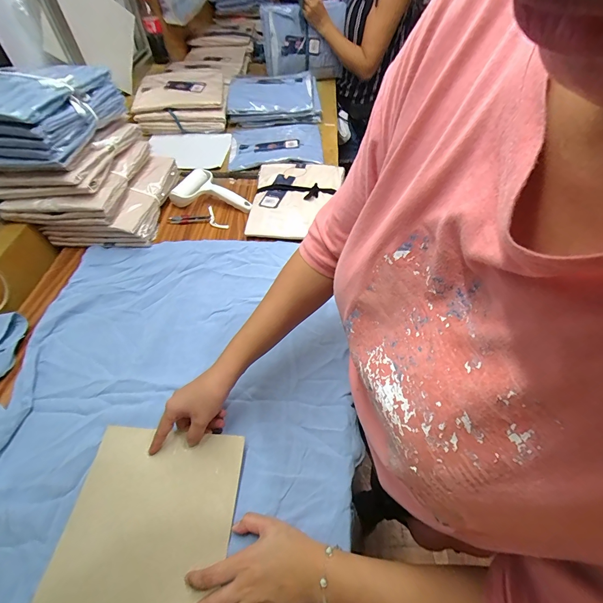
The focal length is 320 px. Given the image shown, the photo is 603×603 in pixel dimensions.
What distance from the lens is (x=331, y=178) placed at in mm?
783

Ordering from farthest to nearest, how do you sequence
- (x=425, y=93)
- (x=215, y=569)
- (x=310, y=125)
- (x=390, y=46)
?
(x=390, y=46), (x=310, y=125), (x=215, y=569), (x=425, y=93)

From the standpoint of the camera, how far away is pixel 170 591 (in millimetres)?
355

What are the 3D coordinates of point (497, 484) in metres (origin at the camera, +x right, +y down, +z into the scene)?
(0.103, 0.096, 0.166)

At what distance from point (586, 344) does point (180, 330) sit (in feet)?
1.726

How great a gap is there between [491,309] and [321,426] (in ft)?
1.109

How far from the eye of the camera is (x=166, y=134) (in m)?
0.955

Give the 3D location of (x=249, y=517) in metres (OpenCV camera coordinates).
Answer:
(-0.061, 0.254, 0.371)

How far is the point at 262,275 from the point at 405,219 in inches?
17.55

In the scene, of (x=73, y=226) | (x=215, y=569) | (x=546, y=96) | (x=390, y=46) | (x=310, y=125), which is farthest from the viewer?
(x=390, y=46)

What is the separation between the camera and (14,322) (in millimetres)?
552

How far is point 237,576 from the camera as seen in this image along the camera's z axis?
0.333m

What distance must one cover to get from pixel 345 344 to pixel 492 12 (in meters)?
0.430

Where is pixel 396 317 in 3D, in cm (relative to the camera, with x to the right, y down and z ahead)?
(7.3, 1.2, 24.2)

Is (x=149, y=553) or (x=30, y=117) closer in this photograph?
(x=149, y=553)

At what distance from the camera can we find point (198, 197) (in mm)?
764

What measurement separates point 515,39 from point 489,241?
99 millimetres

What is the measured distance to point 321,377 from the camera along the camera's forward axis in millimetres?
498

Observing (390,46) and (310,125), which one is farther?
(390,46)

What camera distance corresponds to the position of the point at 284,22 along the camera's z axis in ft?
3.523

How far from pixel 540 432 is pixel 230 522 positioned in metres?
0.373

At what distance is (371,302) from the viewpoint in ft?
0.838
